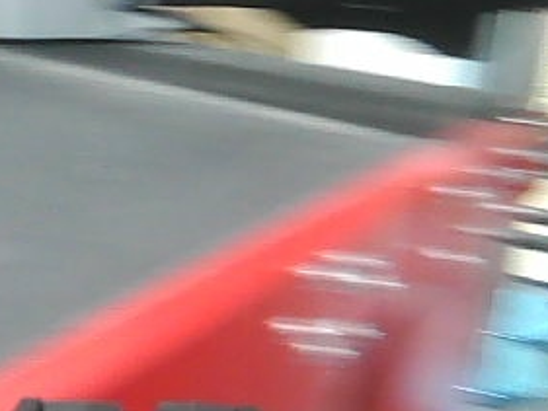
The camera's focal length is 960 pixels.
1. Seen from the camera, which is farther off, pixel (139, 176) or pixel (36, 371)?
Pixel (139, 176).
2. How much distance separates the camera from pixel (174, 186)? Roughly is fine. Don't use digits.
Seven hundred nineteen millimetres.
3. Pixel (57, 4) and pixel (43, 127): which of them is farther from the lens?
Pixel (57, 4).
4. Depth to pixel (36, 300), please. Roughly is fine. Don't use digits.
Four hundred ninety-eight millimetres.
